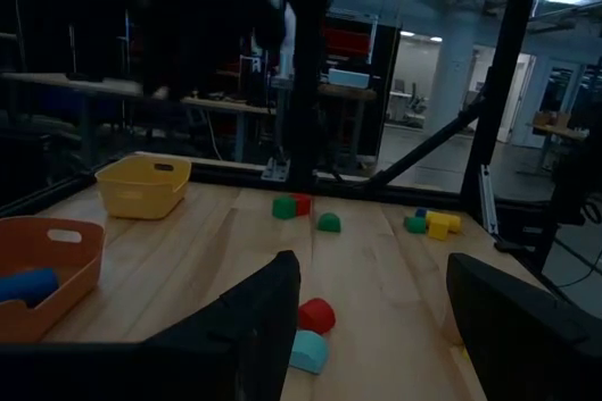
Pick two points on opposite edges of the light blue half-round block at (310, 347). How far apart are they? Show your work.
Physical size ≈ 3.1 cm
Edge pixels: (304, 369), (315, 333)
Size in pixels = √((315 - 304)² + (369 - 333)²) = 38 px
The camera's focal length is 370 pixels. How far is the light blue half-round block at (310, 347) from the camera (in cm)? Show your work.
Distance from the camera = focal length × physical size / size in pixels = 370 × 3.1 / 38 = 30.2 cm
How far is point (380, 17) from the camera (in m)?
3.608
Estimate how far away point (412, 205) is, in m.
0.800
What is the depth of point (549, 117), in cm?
384.5
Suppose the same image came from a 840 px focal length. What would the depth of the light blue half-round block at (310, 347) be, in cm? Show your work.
Distance from the camera = focal length × physical size / size in pixels = 840 × 3.1 / 38 = 68.5 cm
